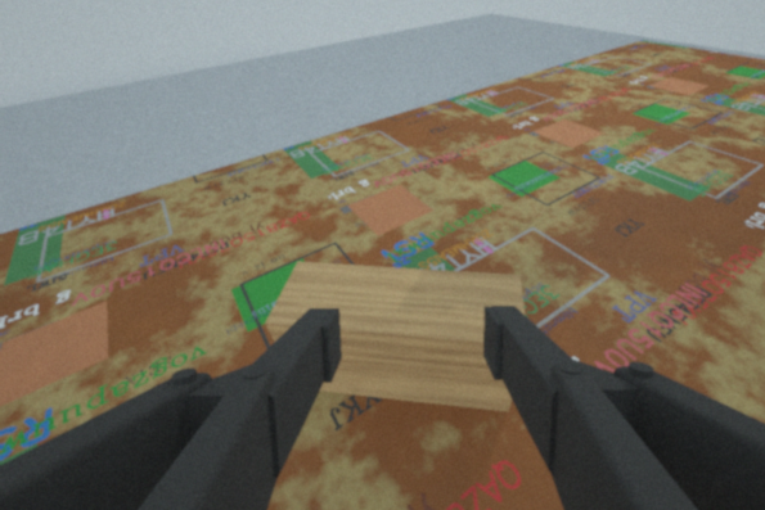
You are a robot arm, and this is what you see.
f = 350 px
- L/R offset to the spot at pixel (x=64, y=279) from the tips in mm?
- Left 302mm.
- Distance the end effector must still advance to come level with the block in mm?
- 37mm.
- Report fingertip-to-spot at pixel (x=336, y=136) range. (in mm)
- 431mm.
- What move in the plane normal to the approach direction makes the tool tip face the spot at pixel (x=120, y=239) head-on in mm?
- Left 286mm, up 8mm.
